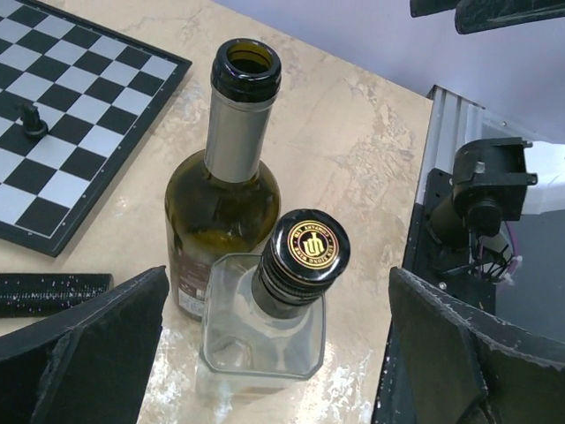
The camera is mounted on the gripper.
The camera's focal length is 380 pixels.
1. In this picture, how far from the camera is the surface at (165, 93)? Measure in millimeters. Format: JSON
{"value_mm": 493}
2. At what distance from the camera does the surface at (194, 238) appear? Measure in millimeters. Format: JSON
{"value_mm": 229}
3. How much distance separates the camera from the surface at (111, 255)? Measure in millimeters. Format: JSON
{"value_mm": 394}
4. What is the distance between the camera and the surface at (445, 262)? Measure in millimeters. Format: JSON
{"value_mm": 463}
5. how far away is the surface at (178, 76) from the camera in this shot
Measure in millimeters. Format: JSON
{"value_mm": 513}
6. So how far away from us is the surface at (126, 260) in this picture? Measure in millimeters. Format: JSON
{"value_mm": 395}
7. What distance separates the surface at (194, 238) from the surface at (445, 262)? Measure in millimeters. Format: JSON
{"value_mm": 350}
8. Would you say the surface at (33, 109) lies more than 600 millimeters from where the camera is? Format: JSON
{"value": false}
